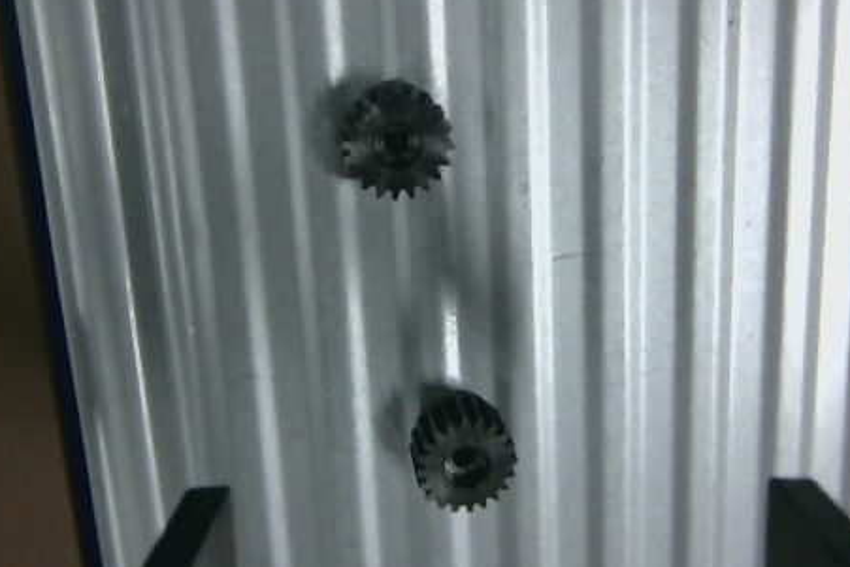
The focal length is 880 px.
How wide does the bearing gear at pixel [460, 445] measure in mm?
approximately 21 millimetres

At what distance from the camera does the bearing gear at pixel [460, 445] appear in mm?
approximately 184 millimetres

